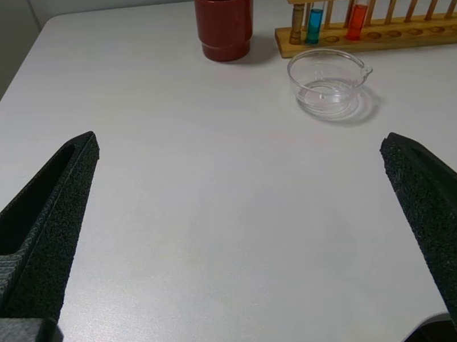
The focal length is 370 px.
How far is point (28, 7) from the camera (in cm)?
67.2
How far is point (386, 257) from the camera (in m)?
0.295
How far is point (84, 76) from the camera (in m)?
0.511
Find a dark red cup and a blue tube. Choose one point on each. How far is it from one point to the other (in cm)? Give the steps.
Dark red cup: at (222, 15), depth ≈ 46.8 cm
Blue tube: at (316, 12), depth ≈ 48.4 cm
Difference in the image plane ≈ 12.5 cm
Depth difference = 48.4 - 46.8 = 1.6 cm
Distance = √(difference in the image plane² + depth difference²) = √(12.5² + 1.6²) = 12.6 cm
